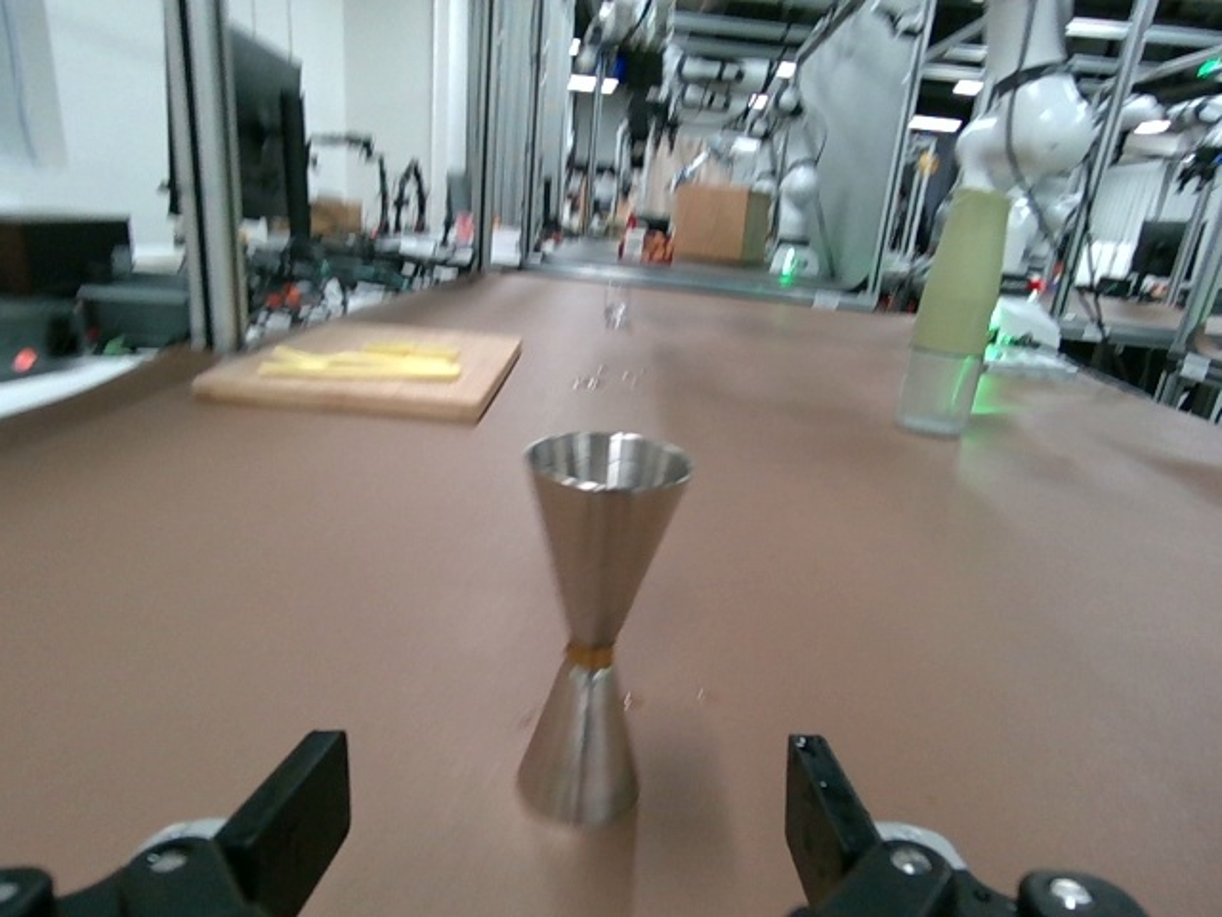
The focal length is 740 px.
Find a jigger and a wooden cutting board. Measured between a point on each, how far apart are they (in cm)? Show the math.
Jigger: at (592, 491), depth ≈ 18.4 cm
Wooden cutting board: at (485, 354), depth ≈ 81.7 cm
Difference across the image ≈ 19.1 cm
Depth difference = 81.7 − 18.4 = 63.3 cm
Total distance = √(difference across the image² + depth difference²) = √(19.1² + 63.3²) = 66.1 cm
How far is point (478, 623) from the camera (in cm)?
33.6
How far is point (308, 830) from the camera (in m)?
0.132
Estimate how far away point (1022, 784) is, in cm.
26.8
